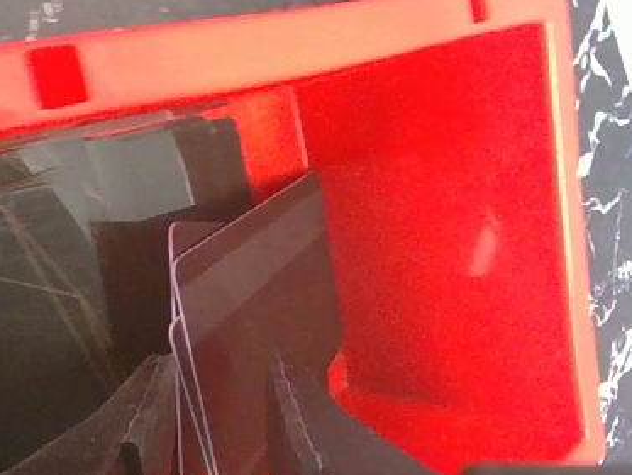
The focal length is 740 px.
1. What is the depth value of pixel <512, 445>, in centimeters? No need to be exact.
approx. 20 cm
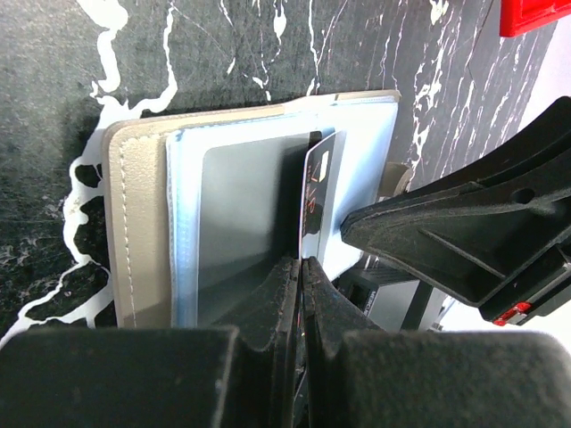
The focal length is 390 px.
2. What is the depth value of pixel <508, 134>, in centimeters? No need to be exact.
approx. 57 cm
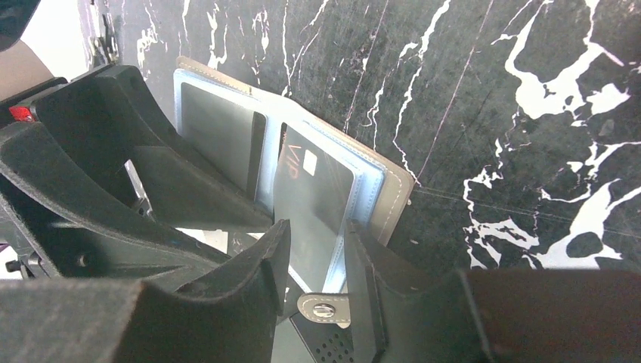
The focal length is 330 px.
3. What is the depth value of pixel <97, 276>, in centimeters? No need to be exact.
approx. 15 cm
